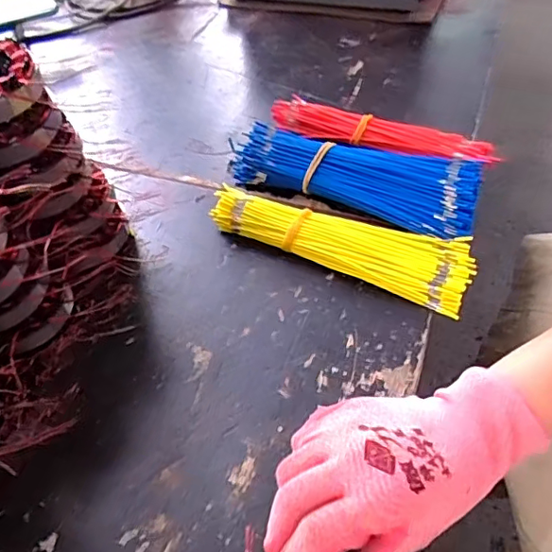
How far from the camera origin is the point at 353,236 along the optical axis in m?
0.482

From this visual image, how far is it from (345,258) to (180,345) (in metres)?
0.158

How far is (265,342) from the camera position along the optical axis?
43.8cm

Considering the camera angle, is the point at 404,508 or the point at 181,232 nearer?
the point at 404,508

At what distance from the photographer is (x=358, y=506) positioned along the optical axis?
0.820ft

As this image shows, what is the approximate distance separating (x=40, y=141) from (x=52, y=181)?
35mm

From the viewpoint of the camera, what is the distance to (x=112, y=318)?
464 mm

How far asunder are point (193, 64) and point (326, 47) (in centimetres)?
19.0

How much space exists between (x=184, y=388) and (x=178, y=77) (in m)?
0.488

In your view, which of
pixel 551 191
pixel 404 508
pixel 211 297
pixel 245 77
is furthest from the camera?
pixel 551 191

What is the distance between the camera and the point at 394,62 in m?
0.718

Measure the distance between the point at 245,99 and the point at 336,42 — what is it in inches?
7.38

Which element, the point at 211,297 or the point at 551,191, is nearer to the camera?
the point at 211,297

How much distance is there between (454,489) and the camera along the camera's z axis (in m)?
0.264

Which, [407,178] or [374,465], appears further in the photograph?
[407,178]

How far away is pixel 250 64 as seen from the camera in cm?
75.6

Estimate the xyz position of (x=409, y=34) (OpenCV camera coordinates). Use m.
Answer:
(0.192, -0.346, 0.777)

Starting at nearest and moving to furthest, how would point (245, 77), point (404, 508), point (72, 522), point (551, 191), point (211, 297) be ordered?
point (404, 508)
point (72, 522)
point (211, 297)
point (245, 77)
point (551, 191)

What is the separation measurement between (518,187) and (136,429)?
1.238 meters

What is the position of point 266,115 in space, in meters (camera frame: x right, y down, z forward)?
(-0.012, -0.197, 0.668)

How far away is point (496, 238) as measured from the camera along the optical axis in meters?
1.251

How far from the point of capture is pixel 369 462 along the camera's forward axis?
0.257 meters

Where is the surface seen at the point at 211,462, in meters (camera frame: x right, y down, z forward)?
(-0.045, 0.128, 0.373)
